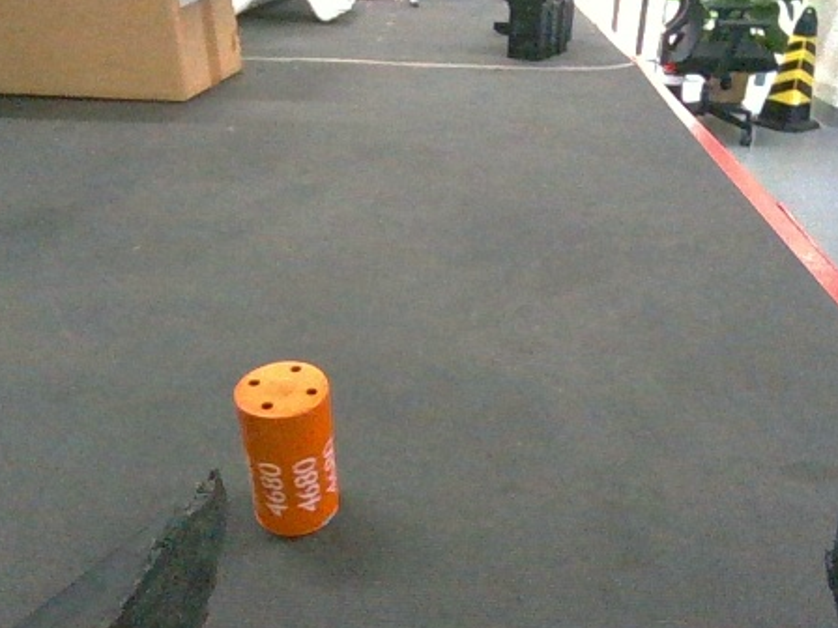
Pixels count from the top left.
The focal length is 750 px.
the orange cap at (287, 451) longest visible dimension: 9.0 cm.
